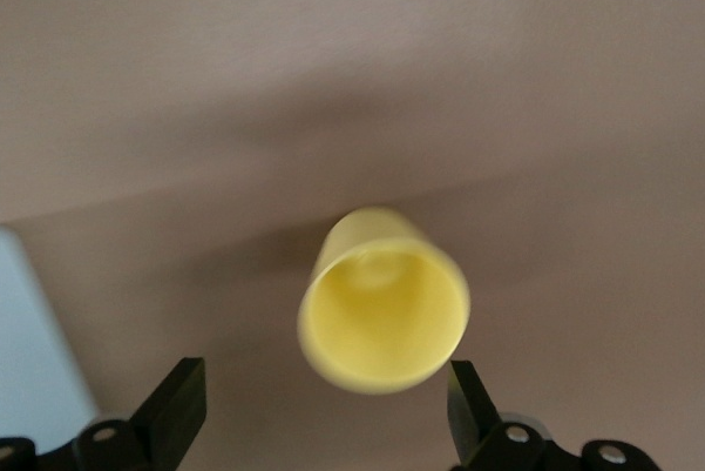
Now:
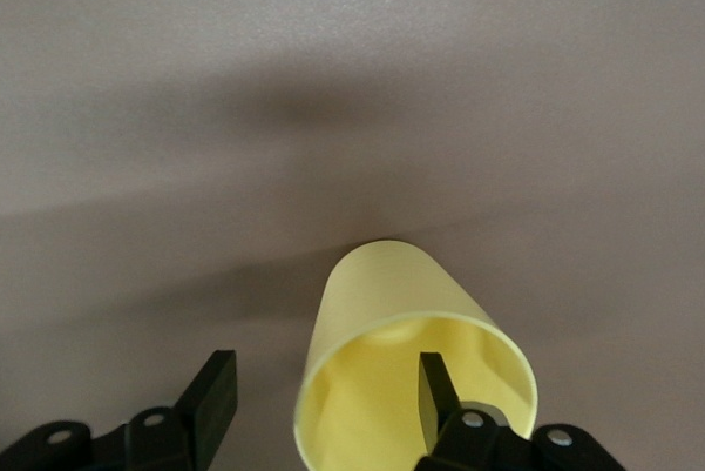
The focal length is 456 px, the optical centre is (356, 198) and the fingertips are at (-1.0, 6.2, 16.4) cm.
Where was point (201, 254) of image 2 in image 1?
[230, 226]
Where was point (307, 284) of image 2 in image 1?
[312, 244]
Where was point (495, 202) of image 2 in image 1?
[453, 176]
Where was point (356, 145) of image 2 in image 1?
[344, 140]
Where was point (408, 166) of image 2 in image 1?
[384, 152]
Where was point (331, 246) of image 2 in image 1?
[329, 214]
